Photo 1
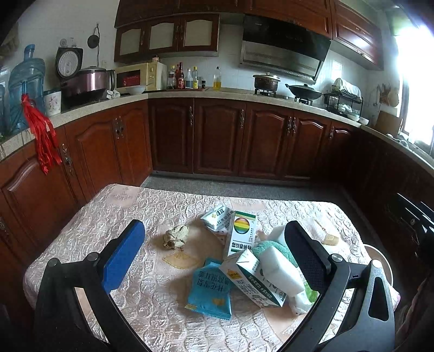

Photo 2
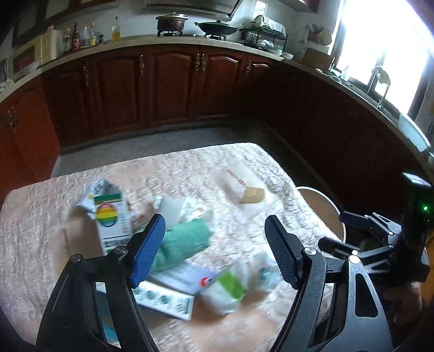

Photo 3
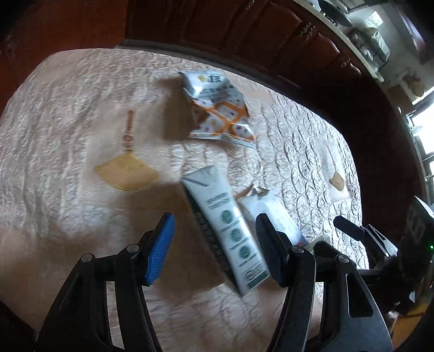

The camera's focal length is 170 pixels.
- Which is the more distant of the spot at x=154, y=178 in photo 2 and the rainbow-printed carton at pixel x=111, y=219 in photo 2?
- the spot at x=154, y=178 in photo 2
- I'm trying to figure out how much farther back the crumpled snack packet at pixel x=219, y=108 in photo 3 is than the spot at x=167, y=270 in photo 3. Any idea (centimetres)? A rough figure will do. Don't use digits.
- six centimetres
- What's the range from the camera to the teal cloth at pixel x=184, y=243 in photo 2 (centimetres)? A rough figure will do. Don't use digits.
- twenty centimetres
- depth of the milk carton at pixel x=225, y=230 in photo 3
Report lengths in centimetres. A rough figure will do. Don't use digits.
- thirteen centimetres
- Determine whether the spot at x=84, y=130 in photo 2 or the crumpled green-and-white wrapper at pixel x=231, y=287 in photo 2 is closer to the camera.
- the crumpled green-and-white wrapper at pixel x=231, y=287 in photo 2
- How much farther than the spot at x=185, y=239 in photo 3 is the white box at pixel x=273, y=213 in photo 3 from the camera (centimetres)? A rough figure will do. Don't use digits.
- three centimetres
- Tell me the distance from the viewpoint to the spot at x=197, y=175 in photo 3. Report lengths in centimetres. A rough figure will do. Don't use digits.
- fourteen centimetres
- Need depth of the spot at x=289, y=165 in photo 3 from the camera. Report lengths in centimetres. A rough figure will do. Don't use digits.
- twenty-four centimetres
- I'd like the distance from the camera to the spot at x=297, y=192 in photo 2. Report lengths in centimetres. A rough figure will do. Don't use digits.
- thirty-six centimetres
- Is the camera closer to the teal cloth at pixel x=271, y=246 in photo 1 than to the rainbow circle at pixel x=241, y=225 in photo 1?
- yes
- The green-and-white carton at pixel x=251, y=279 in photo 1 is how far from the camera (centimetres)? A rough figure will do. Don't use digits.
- twenty centimetres
